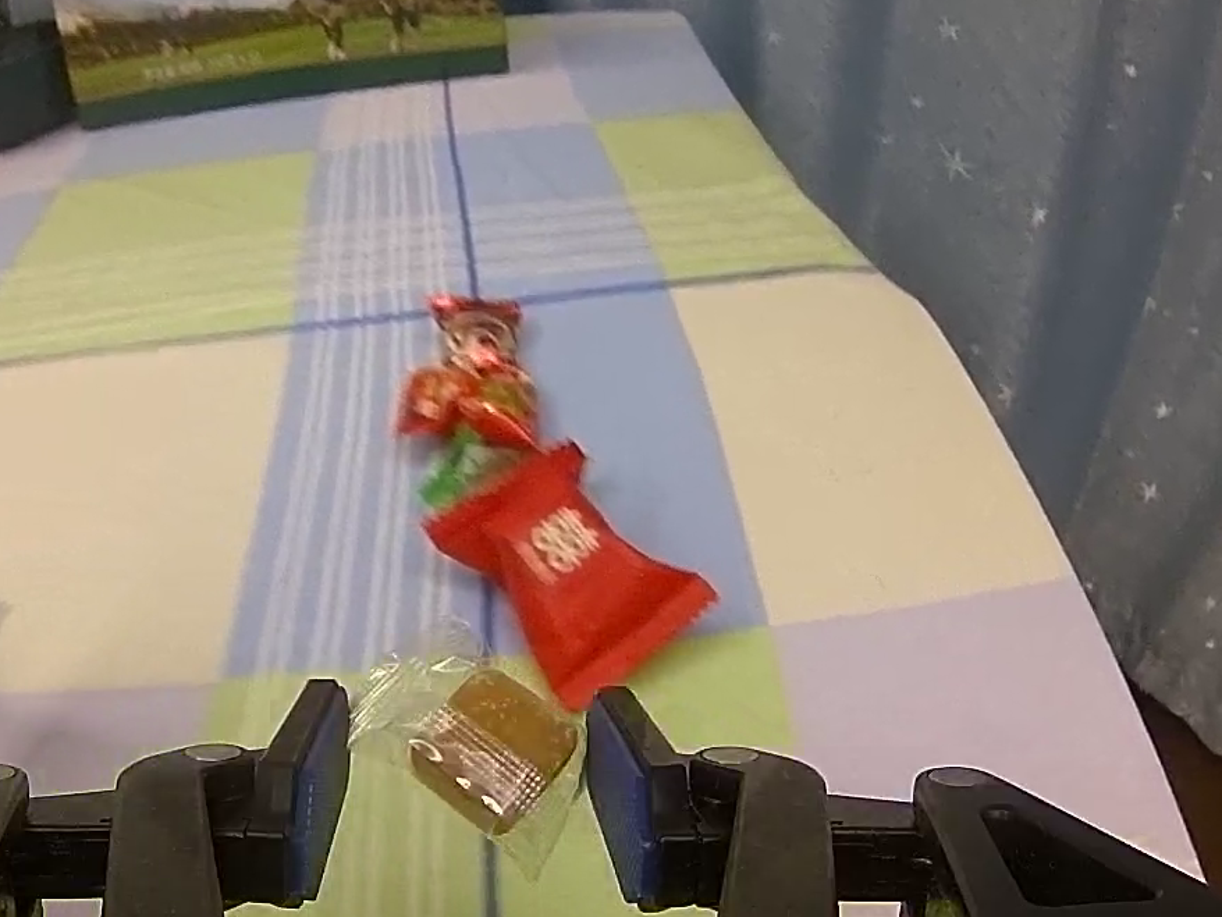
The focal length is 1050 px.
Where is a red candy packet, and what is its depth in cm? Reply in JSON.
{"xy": [597, 605], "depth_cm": 26.0}
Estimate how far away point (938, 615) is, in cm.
26.8
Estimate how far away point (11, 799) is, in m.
0.084
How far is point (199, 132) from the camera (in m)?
0.585
